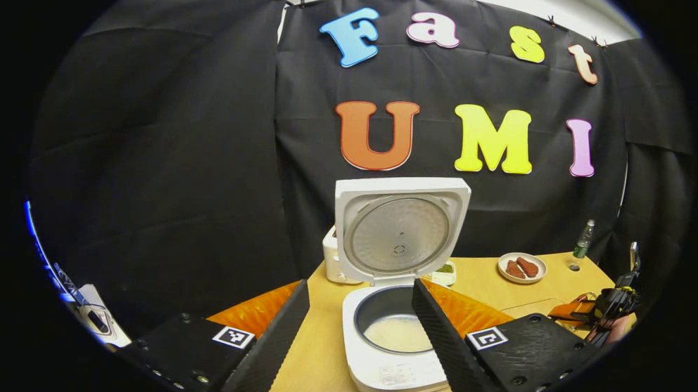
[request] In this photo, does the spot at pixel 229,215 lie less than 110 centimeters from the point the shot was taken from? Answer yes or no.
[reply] yes
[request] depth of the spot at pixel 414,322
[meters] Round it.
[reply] 0.39 meters
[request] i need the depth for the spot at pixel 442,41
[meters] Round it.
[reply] 0.62 meters
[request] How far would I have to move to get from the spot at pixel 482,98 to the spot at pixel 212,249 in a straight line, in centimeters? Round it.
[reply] 117 centimeters
